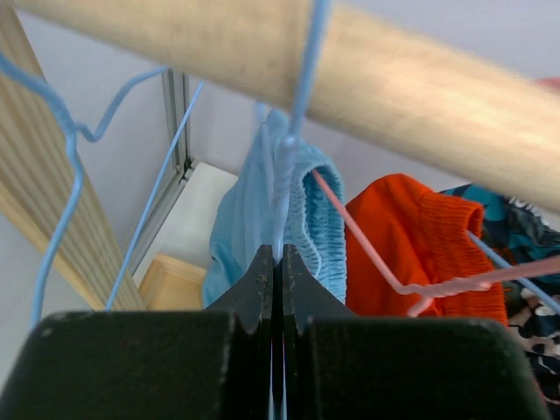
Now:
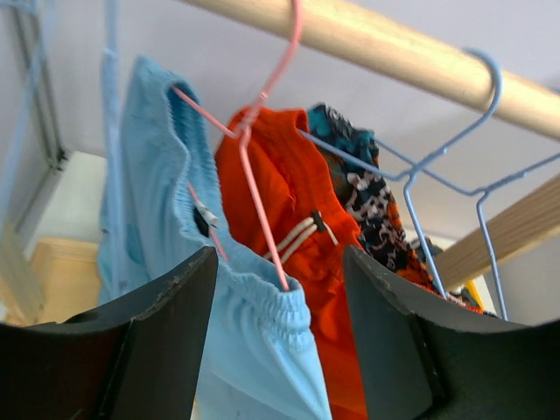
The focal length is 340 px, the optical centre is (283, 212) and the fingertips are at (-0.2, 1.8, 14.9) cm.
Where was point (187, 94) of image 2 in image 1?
[327, 177]
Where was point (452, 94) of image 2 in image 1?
out of view
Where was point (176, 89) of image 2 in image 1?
[315, 173]
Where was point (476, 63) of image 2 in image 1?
out of view
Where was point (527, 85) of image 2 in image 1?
out of view
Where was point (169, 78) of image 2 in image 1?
[311, 162]
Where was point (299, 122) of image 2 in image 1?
[471, 222]
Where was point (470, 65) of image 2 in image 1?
out of view
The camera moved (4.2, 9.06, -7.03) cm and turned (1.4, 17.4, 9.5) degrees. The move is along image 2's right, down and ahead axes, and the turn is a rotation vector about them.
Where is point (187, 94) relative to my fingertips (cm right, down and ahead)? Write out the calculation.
Match in image 1: (327, 177)
Lens distortion: small
With the camera's turn undone = (327, 177) rotated by (-1.4, -17.4, -9.5) degrees = (218, 187)
Disparity in y = 187 - 94 = 93 px
Pixels from centre = 187 - 212 = -25 px
Depth = (focal length × move down - pixels from centre × move ahead) / disparity = (340 × 9.06 - (-25) × (-7.03)) / 93 = (3080.4 - 175.75) / 93 = 2904.65 / 93 = 31.2 cm
Right of the camera = (x - centre x) × depth / focal length = (187 - 283) × 31.2 / 340 = -8.8 cm
Down from the camera = (y - centre y) × depth / focal length = (94 - 212) × 31.2 / 340 = -10.8 cm
Offset = (right, down, depth) - fingertips = (-8.8, -10.8, 31.2) - (-0.2, 1.8, 14.9) = (-8.6, -12.6, 16.3) cm
Between the fingers? no
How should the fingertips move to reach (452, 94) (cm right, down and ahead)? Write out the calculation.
Match in image 1: out of view, so can't triangulate
Depth by eye ≈ 21.1 cm
Right of the camera ≈ 10.7 cm
Down from the camera ≈ -7.4 cm
Offset = (right, down, depth) - fingertips = (10.7, -7.4, 21.1) - (-0.2, 1.8, 14.9) = (10.9, -9.2, 6.2) cm
Between the fingers? no
